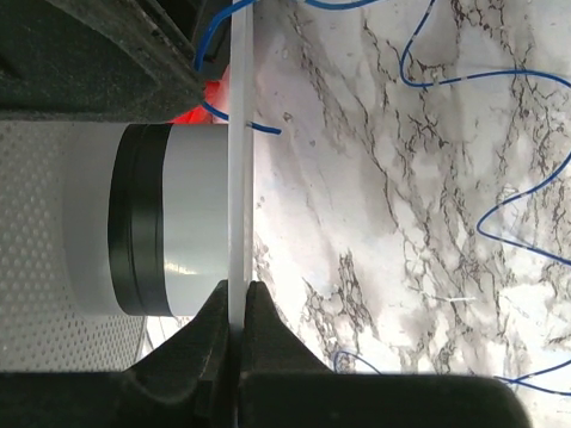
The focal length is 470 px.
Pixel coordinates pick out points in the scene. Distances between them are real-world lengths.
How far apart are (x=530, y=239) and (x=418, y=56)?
0.114 m

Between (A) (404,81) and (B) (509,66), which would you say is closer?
(B) (509,66)

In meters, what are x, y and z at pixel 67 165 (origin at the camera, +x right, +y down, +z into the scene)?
(-0.072, -0.016, 0.153)

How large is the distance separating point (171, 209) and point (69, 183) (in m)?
0.034

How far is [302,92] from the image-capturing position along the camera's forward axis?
30.6 cm

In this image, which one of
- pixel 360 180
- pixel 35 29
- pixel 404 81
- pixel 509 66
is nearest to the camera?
pixel 35 29

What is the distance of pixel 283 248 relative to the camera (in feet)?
1.243

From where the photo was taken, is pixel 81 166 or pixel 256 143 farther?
pixel 256 143

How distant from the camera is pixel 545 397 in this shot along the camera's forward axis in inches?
11.26

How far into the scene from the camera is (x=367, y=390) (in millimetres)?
32

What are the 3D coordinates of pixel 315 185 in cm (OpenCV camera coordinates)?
(2.1, -2.0, 33.1)

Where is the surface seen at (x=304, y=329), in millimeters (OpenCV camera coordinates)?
(16, 101, 404)

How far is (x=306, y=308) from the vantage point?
391 mm

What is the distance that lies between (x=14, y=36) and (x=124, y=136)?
9.5 centimetres

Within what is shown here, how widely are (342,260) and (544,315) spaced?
5.22 inches

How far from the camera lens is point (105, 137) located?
16.7 centimetres

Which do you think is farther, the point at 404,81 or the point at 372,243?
the point at 372,243

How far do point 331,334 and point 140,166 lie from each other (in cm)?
26.6

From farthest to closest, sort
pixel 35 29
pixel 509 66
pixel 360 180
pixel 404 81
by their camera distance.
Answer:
pixel 360 180 > pixel 404 81 > pixel 509 66 > pixel 35 29

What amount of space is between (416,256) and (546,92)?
12.2 centimetres

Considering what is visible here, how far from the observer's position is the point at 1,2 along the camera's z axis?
69mm

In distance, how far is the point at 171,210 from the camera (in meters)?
0.159

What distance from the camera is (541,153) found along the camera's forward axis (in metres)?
0.234
